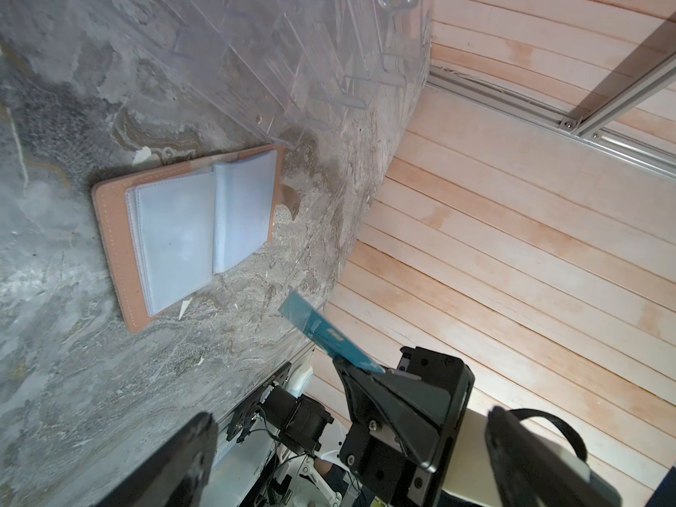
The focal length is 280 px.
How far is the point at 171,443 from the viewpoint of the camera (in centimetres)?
7.8

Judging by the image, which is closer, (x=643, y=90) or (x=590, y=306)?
(x=643, y=90)

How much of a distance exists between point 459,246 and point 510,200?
163mm

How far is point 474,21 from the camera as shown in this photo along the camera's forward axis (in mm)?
524

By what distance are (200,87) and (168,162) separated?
47 millimetres

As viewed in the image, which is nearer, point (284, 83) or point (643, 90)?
point (284, 83)

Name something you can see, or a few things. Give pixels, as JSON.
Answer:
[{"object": "teal credit card", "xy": [324, 333]}]

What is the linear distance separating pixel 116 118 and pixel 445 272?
0.751 metres

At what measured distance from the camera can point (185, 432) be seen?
8.2 centimetres

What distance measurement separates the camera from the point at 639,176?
62.7cm

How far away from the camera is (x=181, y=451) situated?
0.249 ft

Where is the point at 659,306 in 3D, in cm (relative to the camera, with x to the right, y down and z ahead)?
(75.9, 11.8, 63.4)

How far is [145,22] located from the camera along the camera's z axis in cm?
13.9

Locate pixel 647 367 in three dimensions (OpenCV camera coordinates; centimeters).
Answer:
(75.0, 25.9, 65.0)

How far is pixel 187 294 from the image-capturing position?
0.751 feet

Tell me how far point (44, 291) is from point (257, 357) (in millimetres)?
343

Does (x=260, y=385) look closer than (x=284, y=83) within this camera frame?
No

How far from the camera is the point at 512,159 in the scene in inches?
27.54
